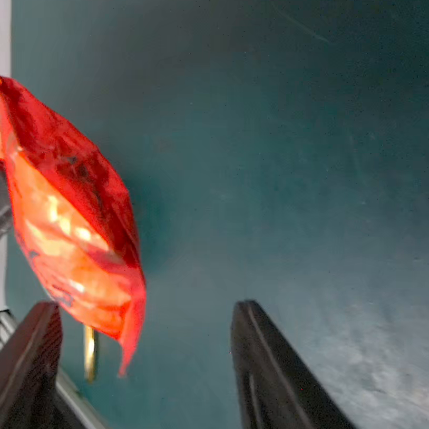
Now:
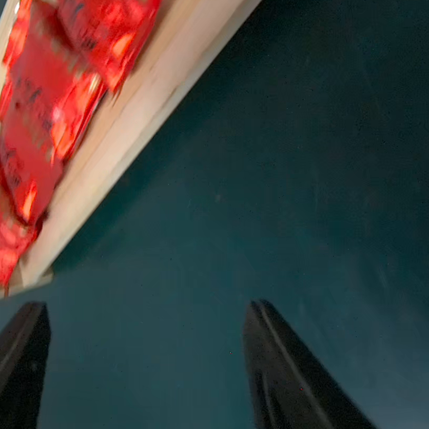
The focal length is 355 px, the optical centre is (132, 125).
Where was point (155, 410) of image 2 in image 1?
[214, 12]
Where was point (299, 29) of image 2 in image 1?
out of view
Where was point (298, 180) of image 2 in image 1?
out of view
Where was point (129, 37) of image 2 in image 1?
out of view
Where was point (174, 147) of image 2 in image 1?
out of view
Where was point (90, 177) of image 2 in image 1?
out of view
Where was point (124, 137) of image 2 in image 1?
out of view
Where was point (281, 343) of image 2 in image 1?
on the gripper
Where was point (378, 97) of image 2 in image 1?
out of view
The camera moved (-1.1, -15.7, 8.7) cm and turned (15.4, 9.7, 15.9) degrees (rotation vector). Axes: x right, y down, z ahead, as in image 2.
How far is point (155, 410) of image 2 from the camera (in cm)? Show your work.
Match in image 1: (214, 12)
Lens distortion: small, but non-square pixels can throw off triangulation
Depth ≈ 19.2 cm
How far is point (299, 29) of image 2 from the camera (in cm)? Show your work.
Match in image 1: out of view, so can't triangulate
Depth ≈ 14.3 cm
